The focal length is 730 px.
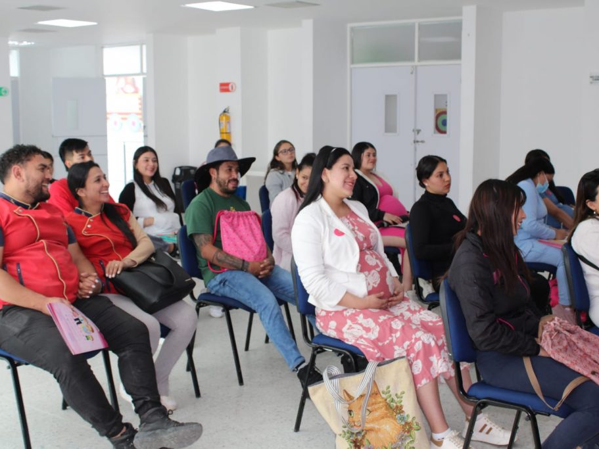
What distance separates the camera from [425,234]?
4303 mm

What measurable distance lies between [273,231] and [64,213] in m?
1.46

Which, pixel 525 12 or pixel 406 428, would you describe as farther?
pixel 525 12

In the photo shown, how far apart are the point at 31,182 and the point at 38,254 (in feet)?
1.06

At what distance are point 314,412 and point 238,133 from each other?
833 cm

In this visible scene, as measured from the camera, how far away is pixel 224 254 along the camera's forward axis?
3.99 meters

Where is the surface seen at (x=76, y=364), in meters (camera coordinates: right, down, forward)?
(-0.89, 0.56, 2.91)

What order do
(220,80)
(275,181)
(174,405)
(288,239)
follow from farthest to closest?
(220,80), (275,181), (288,239), (174,405)

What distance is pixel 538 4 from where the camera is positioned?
8.98 meters

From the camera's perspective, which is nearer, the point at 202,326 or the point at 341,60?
the point at 202,326

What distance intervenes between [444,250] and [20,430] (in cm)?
243

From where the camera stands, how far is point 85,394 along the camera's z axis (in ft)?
9.48

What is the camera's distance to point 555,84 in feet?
31.1

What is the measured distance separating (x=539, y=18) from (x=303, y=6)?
3051 mm

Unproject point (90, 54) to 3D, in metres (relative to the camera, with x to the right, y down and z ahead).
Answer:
(-4.25, -3.45, 14.84)

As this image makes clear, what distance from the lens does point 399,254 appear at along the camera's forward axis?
5690 millimetres

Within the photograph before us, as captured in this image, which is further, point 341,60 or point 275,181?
point 341,60

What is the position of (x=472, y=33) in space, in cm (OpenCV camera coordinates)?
(217, -239, 920)

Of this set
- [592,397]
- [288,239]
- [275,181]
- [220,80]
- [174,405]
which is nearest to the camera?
[592,397]

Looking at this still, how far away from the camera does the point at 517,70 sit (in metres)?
9.68

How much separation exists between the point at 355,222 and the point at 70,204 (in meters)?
1.50

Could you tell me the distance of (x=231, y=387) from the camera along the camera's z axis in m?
3.98

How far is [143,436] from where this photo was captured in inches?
116
